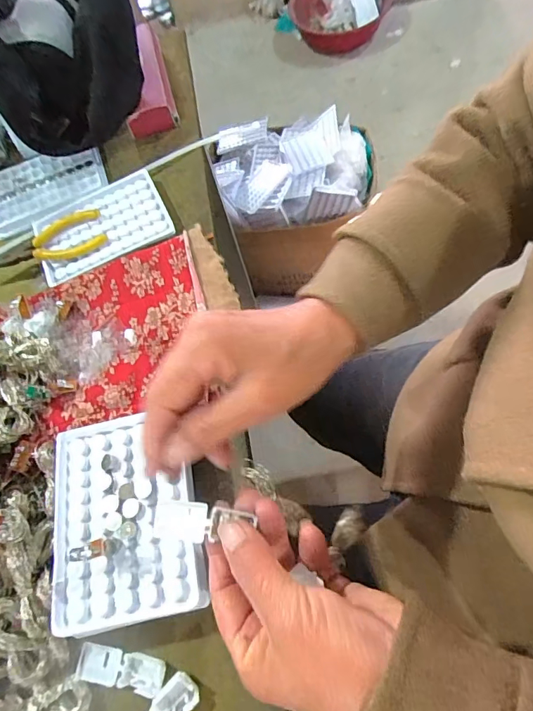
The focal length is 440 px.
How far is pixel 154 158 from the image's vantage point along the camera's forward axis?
0.492 m

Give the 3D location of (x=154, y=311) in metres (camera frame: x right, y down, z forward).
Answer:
(-0.096, -0.038, 0.379)

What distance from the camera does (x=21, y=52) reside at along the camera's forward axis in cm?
41.8

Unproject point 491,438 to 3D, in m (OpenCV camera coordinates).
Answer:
(0.105, 0.039, 0.207)

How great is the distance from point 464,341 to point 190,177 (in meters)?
0.311

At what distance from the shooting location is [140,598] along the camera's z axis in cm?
27.1

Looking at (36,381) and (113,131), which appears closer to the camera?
(36,381)

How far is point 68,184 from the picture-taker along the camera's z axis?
46.8cm

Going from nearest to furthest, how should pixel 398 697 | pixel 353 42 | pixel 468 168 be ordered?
pixel 398 697 → pixel 468 168 → pixel 353 42

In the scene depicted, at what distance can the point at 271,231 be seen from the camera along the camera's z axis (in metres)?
0.953

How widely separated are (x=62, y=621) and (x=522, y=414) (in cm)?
28.6

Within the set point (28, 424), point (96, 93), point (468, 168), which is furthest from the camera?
point (96, 93)

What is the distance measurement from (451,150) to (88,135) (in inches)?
14.59

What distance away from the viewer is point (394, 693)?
0.583ft

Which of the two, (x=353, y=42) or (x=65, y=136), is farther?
(x=353, y=42)

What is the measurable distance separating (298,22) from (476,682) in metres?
1.891

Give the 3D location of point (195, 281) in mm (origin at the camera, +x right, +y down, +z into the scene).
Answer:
(-61, -64, 382)

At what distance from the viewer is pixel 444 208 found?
10.32 inches

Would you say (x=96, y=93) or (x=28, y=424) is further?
(x=96, y=93)

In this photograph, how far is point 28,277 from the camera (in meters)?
0.444

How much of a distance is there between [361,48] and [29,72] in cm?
149.3

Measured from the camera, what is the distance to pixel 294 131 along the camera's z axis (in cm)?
101.3

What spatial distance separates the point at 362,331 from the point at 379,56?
1.710m
